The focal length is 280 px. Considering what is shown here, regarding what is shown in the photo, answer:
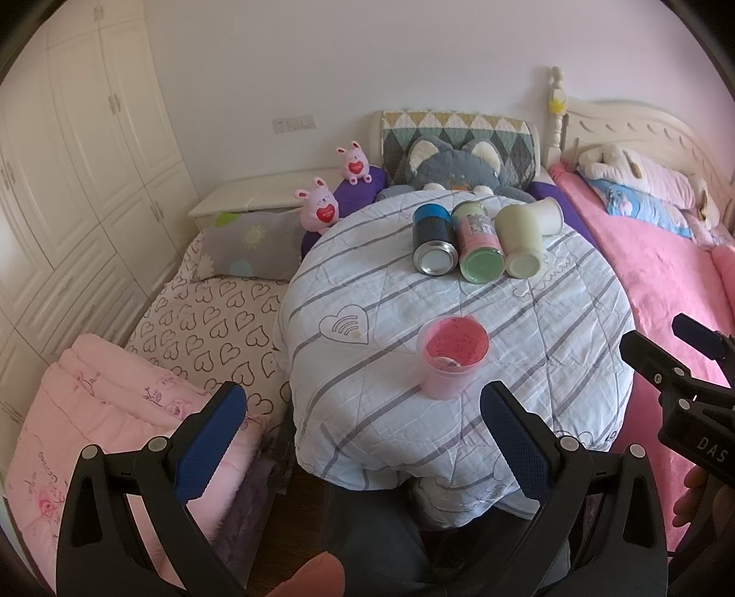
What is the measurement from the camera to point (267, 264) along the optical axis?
43.16 inches

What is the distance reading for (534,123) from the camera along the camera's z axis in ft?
3.090

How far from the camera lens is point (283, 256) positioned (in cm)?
107.1

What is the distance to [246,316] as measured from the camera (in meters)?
1.003

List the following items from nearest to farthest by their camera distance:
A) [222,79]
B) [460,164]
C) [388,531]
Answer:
[388,531] < [460,164] < [222,79]

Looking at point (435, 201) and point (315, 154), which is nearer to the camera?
point (435, 201)

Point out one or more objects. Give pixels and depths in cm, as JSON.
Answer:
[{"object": "dark blue-capped can", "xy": [432, 238], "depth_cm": 37.1}, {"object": "striped quilt", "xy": [528, 330], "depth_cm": 31.4}, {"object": "grey cat plush", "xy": [455, 168], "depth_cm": 92.7}, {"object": "cream cup", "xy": [521, 238], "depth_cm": 35.0}, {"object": "heart-print mattress", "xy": [207, 322], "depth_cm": 100.7}, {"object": "white cup", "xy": [549, 215], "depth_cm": 39.8}]

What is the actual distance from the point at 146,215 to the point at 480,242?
189.2cm

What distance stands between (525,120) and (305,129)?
1114 millimetres

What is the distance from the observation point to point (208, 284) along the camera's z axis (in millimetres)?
1173

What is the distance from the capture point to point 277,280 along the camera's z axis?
111.7 cm

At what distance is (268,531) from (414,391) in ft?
2.881

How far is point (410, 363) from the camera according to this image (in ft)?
1.009

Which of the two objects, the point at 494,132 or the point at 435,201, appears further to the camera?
the point at 494,132

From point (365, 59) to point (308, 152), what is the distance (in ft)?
2.030

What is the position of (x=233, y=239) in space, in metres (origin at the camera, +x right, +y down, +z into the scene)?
(-0.565, -0.280, 1.137)

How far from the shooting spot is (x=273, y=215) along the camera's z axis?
3.839 ft

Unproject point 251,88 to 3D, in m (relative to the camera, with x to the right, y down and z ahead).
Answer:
(-0.601, -1.168, 1.132)
